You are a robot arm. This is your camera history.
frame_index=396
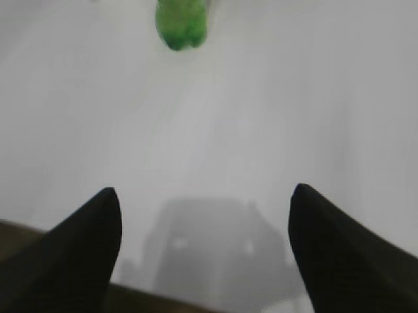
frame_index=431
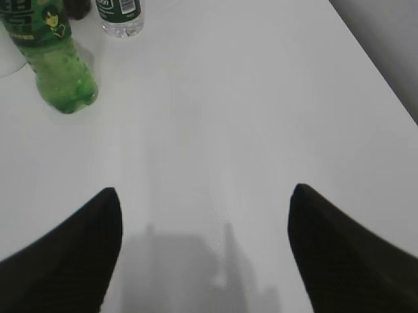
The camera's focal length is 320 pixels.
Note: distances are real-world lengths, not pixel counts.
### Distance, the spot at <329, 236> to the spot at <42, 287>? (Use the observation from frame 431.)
It comes to 7.0 cm.

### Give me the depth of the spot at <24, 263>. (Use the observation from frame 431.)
That's 7.3 cm.

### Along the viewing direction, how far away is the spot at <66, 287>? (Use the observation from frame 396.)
Depth: 7.8 cm.

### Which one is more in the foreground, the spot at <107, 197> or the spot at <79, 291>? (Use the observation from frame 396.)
The spot at <79, 291> is nearer.

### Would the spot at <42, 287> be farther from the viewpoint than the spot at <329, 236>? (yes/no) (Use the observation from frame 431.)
No

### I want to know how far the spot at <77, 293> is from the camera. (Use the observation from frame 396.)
8.5 cm or so.

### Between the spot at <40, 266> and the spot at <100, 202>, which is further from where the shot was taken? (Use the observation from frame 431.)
The spot at <100, 202> is further.

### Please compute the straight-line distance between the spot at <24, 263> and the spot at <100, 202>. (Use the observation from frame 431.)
I get 3.3 cm.

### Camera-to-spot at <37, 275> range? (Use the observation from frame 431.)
Roughly 6.8 cm.

